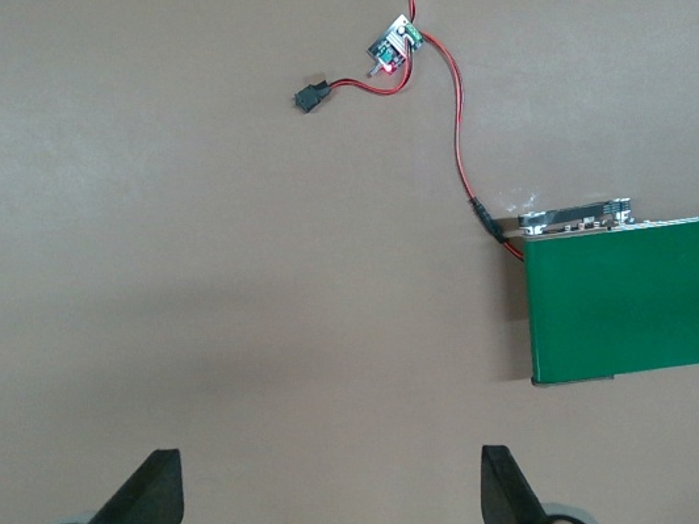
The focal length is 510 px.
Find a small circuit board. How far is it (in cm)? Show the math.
Pixel: (386, 50)
Edge pixels: (370, 72), (414, 27)
Span in the image = sqrt((414 - 370)^2 + (72 - 27)^2) = 63 px
True span: about 6.3 cm
Distance from the camera = focal length * true span / span in the image = 510 * 6.3 / 63 = 51.0 cm
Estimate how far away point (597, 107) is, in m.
0.541
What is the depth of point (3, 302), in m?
0.576
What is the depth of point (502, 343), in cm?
58.6
